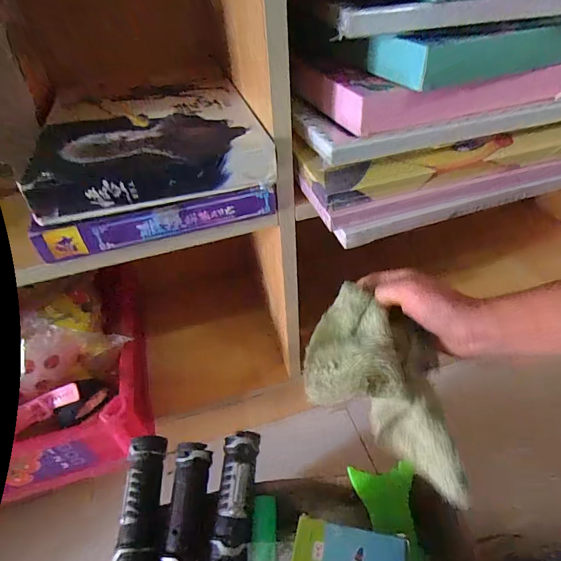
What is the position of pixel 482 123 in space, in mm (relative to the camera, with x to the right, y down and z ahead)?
(156, -121, 302)

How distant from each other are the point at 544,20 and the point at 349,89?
0.147 meters

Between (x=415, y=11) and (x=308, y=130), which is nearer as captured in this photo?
(x=415, y=11)

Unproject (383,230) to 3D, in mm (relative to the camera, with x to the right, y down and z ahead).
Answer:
(81, -39, 305)

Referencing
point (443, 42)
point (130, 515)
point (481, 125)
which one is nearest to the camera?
point (443, 42)

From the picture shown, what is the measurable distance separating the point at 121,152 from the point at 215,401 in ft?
1.103

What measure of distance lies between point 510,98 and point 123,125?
1.056ft

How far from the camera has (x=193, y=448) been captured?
37.2 cm

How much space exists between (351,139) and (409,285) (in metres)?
0.129

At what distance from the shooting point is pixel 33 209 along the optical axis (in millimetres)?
268

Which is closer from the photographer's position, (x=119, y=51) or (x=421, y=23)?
(x=421, y=23)

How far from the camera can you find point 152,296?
56.7 cm

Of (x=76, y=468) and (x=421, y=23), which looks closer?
(x=421, y=23)

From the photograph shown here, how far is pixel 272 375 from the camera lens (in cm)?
53.7

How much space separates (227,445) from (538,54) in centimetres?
42.6

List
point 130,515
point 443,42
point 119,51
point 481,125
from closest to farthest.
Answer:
point 443,42, point 481,125, point 130,515, point 119,51

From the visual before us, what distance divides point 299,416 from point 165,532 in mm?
279

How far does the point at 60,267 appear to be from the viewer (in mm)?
315

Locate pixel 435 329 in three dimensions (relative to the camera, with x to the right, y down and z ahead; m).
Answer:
(0.129, 0.041, 0.326)

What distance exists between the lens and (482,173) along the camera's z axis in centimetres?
30.9

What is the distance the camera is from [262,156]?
294mm

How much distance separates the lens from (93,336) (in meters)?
0.421

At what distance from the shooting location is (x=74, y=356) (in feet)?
1.392
